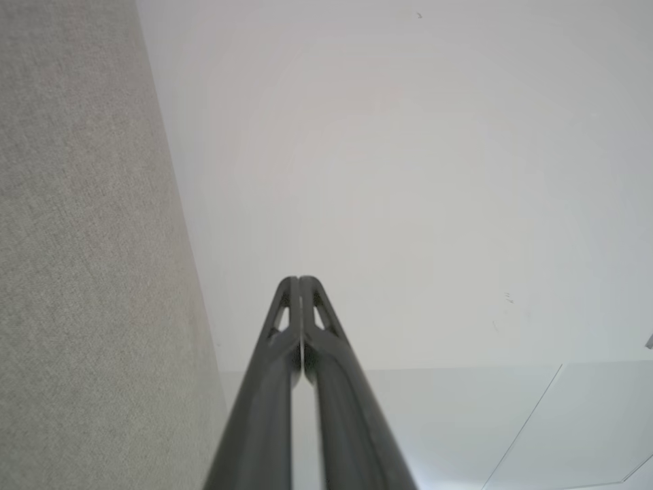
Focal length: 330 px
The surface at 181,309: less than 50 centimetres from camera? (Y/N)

Y

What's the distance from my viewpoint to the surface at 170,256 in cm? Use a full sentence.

The estimated depth of the surface at 170,256 from the camera is 34.9 centimetres.

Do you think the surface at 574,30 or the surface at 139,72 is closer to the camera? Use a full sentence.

From the camera's viewpoint, the closer of the surface at 574,30 and the surface at 139,72 is the surface at 139,72.

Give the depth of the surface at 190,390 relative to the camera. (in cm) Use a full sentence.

Seen from the camera, the surface at 190,390 lies at a depth of 39.6 centimetres.

